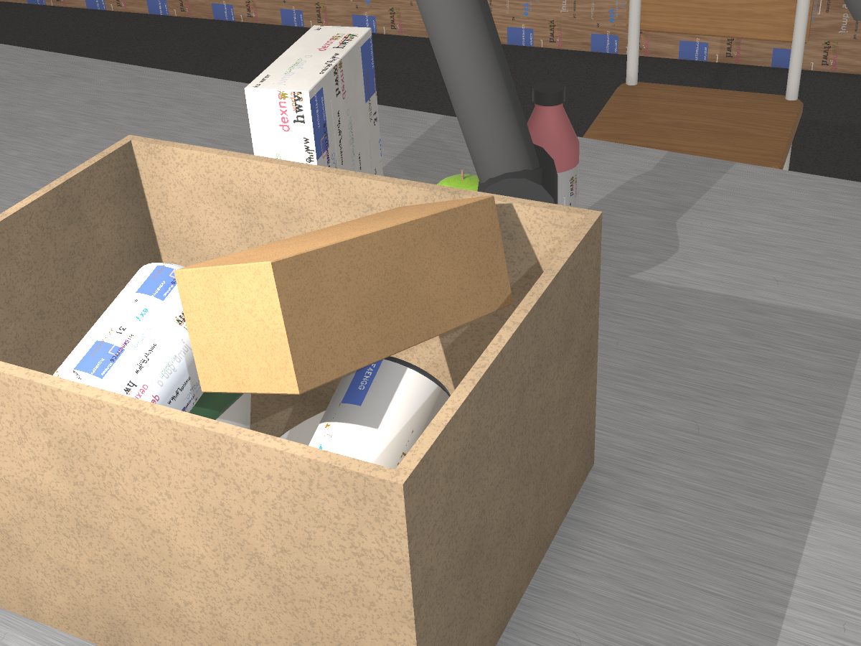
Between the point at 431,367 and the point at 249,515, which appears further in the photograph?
the point at 431,367

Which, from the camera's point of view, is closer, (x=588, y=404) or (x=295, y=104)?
(x=588, y=404)

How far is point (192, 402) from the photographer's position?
749 mm

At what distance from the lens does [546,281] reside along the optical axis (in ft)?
2.29

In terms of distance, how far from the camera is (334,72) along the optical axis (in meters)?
1.06

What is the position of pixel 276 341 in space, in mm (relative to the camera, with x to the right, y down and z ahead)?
(-86, 10, 636)

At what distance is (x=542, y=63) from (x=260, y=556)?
381.3cm

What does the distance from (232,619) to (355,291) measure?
207mm

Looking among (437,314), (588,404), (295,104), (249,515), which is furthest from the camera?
(295,104)

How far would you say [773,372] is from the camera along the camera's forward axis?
3.202 feet

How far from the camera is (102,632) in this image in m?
0.75

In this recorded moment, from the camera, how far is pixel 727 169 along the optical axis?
1312 millimetres

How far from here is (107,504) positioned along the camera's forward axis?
2.188 feet

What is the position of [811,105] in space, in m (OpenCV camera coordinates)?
(1.262, -0.720, 3.780)

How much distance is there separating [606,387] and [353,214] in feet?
0.90

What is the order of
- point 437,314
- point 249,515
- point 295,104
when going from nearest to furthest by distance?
point 249,515
point 437,314
point 295,104

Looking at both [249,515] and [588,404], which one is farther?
[588,404]

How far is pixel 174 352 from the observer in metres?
0.73

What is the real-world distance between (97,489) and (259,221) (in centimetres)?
30.1

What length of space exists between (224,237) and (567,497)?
344 millimetres

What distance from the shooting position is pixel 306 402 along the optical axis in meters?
0.97

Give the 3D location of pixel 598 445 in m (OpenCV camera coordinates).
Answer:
(0.134, 0.097, 0.907)

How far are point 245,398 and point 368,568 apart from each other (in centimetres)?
32.3
